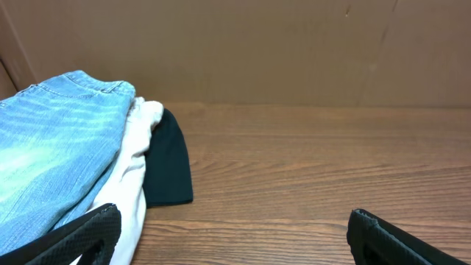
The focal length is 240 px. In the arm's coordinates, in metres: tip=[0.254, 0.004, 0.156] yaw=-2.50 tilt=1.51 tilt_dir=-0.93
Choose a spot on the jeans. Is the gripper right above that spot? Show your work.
Jeans: pixel (51, 140)
Going straight down, the gripper lands: below the image
Gap right in the image ≈ -0.256 m
Gap up in the image ≈ 0.217 m
Image right, in the arm's axes = (cos(yaw), sin(yaw)) = (cos(-2.50), sin(-2.50)) = (-0.801, -0.598)
Image up, in the arm's axes = (-sin(yaw), cos(yaw)) = (0.598, -0.801)
Move = gap right × image right + gap up × image up = -0.256 × (-0.801, -0.598) + 0.217 × (0.598, -0.801) = (0.335, -0.021) m
New position = tip + move = (0.254, 0.004) + (0.335, -0.021) = (0.589, -0.017) m
Length of the move = √(0.335² + (-0.021)²) = 0.336 m
Lined up (within 0.02 m)? 0.336 ≥ 0.02, so no
